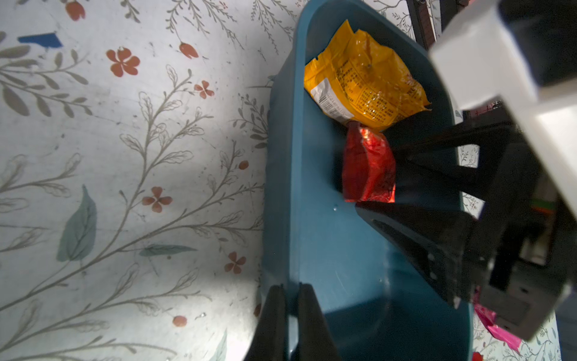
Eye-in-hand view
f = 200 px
what's the side-to-side gap from the fingers to the orange-yellow bag @ x=361, y=85
Measure in mm. -> right 56 millimeters
Tell me whether the jaws would still fall short of the red bag @ x=369, y=166 once pushed 30 millimeters along their axis. Write 1 for yes and 0 for no. -> 1
Where does the red bag @ x=369, y=166 lie vertically with respect to the gripper's line of approach, according to the wrist camera, in mm? -> up 30 millimeters
Which direction, left or right, aligns the end effector with the red bag @ x=369, y=166? -> right
How far should I advance the hand so its fingertips are level with the orange-yellow bag @ x=361, y=85, in mm? -> around 104 millimeters
